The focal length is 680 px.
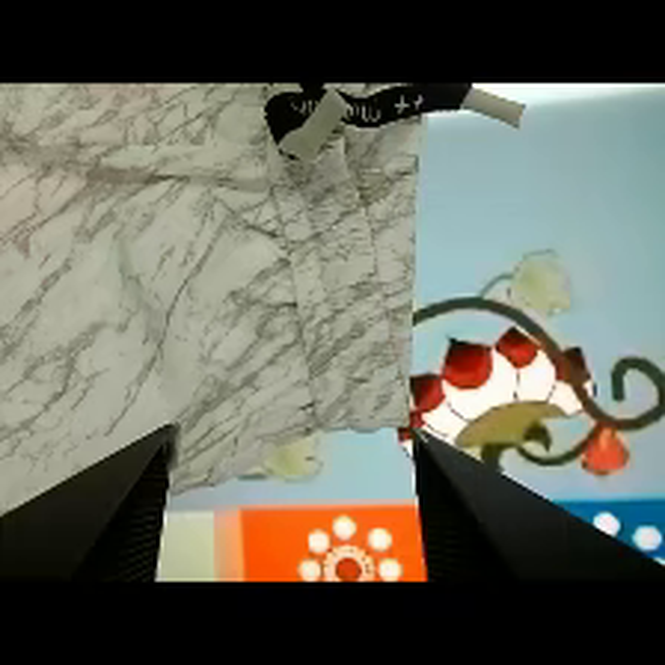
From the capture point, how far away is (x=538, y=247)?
0.38 metres

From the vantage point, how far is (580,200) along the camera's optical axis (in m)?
0.38

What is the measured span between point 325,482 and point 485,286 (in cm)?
14.9

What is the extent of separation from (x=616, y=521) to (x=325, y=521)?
0.16 meters

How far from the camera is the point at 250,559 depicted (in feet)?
1.38

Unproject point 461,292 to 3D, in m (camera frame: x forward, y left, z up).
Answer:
(0.394, -0.100, 0.044)

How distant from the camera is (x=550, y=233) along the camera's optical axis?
1.256 feet

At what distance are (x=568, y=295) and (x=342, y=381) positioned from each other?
135mm

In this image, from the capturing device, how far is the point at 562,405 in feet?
1.26

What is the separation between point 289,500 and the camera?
16.37 inches

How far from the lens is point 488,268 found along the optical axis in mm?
390

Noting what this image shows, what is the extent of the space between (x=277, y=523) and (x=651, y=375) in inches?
9.00

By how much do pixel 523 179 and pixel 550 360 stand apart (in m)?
0.10

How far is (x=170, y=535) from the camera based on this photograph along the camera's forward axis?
43.2cm

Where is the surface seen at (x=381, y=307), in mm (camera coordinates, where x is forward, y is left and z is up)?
(391, -54, 35)

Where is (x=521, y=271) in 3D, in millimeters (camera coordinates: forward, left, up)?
(386, -132, 55)

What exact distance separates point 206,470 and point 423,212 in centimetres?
20.3

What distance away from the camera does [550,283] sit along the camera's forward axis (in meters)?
0.38
